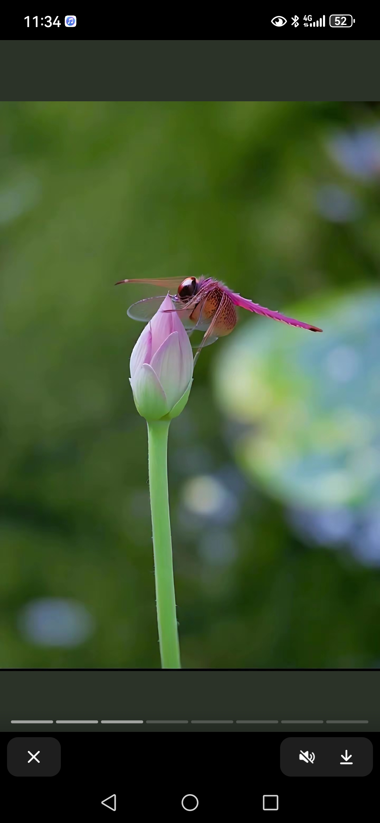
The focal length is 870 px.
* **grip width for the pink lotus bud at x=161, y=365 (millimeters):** 16
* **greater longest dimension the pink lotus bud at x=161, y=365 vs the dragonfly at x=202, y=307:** dragonfly
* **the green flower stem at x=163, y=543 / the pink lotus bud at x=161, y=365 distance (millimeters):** 46
